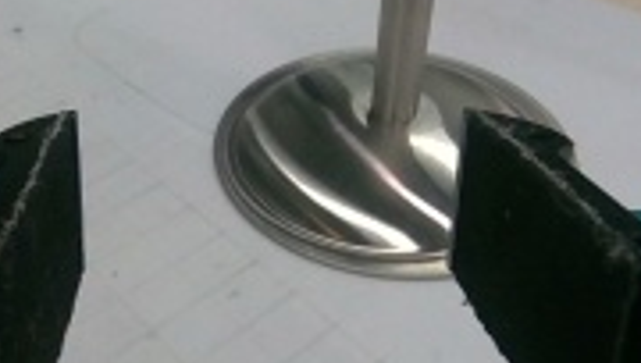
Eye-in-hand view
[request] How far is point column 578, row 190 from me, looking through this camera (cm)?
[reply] 8.3 cm
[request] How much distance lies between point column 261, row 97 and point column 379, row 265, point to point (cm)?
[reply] 10.9 cm
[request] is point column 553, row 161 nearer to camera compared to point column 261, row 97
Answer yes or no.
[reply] Yes
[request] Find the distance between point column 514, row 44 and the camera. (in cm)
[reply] 40.3 cm
